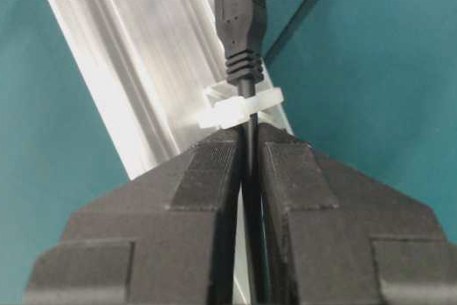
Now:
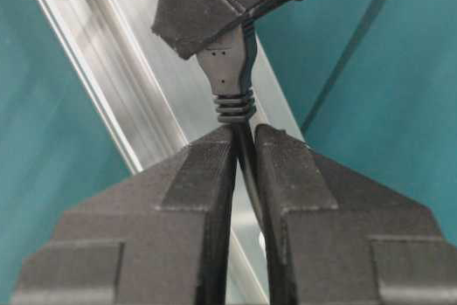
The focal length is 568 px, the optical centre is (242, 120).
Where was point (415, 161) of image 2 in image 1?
[400, 107]
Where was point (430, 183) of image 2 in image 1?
[418, 135]
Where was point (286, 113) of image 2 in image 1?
hidden
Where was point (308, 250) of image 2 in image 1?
on the gripper
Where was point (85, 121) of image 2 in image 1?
[35, 21]
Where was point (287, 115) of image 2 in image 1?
hidden
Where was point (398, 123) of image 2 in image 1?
[381, 63]
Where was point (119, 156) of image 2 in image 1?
[66, 60]
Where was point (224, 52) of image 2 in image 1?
moved
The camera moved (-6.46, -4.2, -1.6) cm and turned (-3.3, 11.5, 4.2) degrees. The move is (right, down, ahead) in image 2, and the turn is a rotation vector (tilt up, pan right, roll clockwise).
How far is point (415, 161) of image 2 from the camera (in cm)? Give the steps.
Same point in image 1: (400, 107)
Lens distortion: small
Without the rotation = (400, 107) rotated by (3.3, -11.5, -4.2) degrees = (280, 68)
Shift in x = 280 - 415 = -135 px
Pixels from centre = 280 - 242 = 38 px
Depth = (focal length × move right - pixels from centre × move ahead) / shift = (568 × (-6.46) - 38 × (-1.6)) / (-135) = (-3669.28 - (-60.8)) / (-135) = -3608.48 / (-135) = 26.7 cm
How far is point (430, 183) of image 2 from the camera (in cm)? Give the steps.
Same point in image 1: (418, 135)
Lens distortion: small
Without the rotation = (418, 135) rotated by (3.3, -11.5, -4.2) degrees = (298, 94)
Shift in x = 298 - 430 = -132 px
Pixels from centre = 298 - 242 = 56 px
Depth = (focal length × move right - pixels from centre × move ahead) / shift = (568 × (-6.46) - 56 × (-1.6)) / (-132) = (-3669.28 - (-89.6)) / (-132) = -3579.68 / (-132) = 27.1 cm
